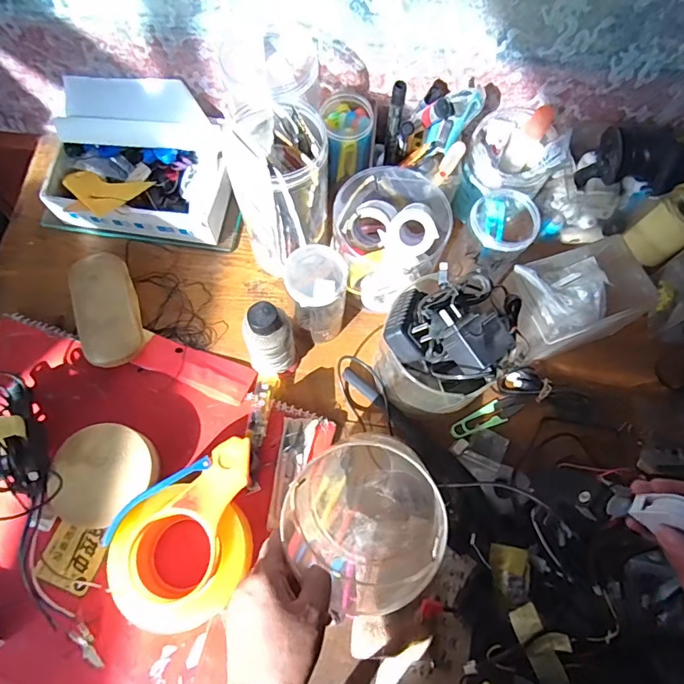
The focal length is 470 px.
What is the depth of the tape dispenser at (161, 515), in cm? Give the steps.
Edges: (247, 438), (134, 626)
Physical span ≈ 20.6 cm
Span in pixels = sqrt((247 - 134)^2 + (626 - 438)^2) = 219 px
Distance = focal length * physical span / span in pixels = 470 * 20.6 / 219 = 44.2 cm
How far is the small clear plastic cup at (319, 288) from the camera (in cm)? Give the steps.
Edges: (316, 244), (316, 344)
Physical span ≈ 11.0 cm
Span in pixels = 344 - 244 = 100 px
Distance = focal length * physical span / span in pixels = 470 * 11.0 / 100 = 51.7 cm
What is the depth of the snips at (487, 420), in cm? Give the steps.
Edges: (451, 435), (525, 399)
Physical span ≈ 9.4 cm
Span in pixels = sqrt((525 - 451)^2 + (435 - 399)^2) = 82 px
Distance = focal length * physical span / span in pixels = 470 * 9.4 / 82 = 53.9 cm
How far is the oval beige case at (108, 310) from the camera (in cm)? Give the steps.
Edges: (92, 254), (119, 365)
Physical span ≈ 13.4 cm
Span in pixels = sqrt((119 - 92)^2 + (365 - 254)^2) = 114 px
Distance = focal length * physical span / span in pixels = 470 * 13.4 / 114 = 55.2 cm
